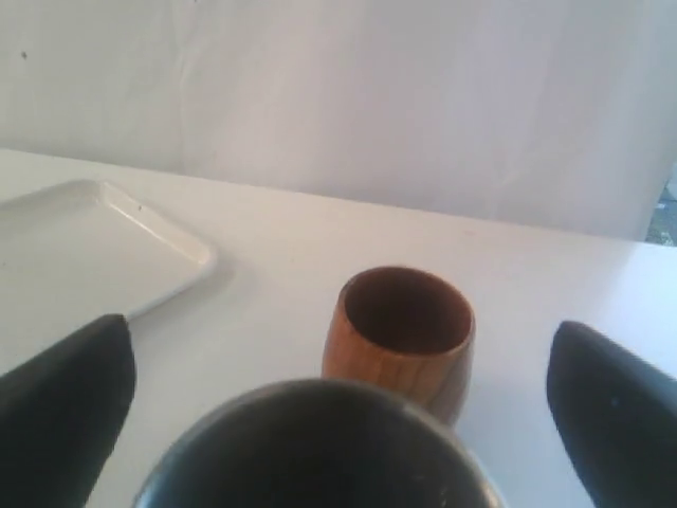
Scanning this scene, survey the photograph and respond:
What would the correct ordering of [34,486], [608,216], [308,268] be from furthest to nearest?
[608,216]
[308,268]
[34,486]

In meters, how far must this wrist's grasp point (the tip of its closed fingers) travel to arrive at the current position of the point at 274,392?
0.036

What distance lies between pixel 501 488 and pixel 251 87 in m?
0.362

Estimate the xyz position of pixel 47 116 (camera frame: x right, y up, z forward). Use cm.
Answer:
(-27.9, 11.0, 50.6)

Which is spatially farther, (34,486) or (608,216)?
(608,216)

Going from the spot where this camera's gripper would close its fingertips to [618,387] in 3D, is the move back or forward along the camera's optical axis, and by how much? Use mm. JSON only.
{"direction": "back", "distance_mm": 25}

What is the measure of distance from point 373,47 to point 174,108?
0.192 meters

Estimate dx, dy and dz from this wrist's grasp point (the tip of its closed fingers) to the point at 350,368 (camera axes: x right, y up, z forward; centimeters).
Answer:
(0.4, -2.8, 11.5)

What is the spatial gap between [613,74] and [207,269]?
353 millimetres

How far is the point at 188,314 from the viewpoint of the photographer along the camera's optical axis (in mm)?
347

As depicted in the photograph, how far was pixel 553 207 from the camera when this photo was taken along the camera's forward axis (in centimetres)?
48.1

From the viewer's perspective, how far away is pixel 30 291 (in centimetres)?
35.0

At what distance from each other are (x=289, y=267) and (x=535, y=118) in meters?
0.243

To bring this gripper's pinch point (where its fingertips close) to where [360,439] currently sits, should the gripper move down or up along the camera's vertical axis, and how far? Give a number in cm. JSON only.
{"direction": "down", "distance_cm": 2.6}

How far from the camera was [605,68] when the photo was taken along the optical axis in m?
0.420

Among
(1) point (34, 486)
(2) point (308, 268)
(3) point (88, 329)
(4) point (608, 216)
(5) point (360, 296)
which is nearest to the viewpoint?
(1) point (34, 486)

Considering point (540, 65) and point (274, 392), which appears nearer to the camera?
point (274, 392)

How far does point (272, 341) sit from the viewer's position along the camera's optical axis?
1.097ft

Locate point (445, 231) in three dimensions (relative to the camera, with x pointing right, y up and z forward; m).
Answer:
(0.098, 0.000, 0.472)

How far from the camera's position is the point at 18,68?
19.12 inches

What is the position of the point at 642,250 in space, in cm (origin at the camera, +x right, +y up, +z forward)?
(27.7, -1.7, 47.7)

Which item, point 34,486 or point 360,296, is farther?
point 360,296

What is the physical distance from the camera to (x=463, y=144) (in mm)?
462

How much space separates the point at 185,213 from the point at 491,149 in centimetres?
27.4

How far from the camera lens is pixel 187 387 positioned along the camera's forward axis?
0.298 meters

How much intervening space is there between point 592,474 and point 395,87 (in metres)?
0.383

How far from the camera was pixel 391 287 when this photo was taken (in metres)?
0.284
